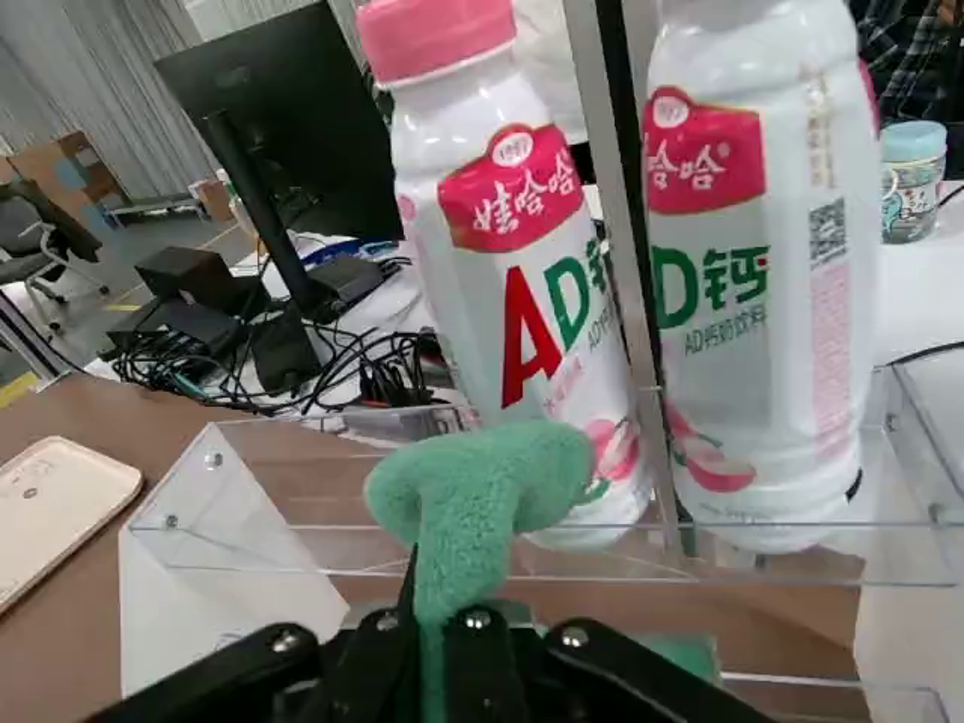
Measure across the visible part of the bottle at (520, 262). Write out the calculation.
Real size ≈ 5.3 cm
Edges: (425, 293), (595, 239)
Size in the image = √((595 − 425)² + (293 − 239)²) = 178 px
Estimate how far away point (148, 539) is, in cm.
28.8
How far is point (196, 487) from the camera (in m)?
0.32
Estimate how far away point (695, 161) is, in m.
0.14
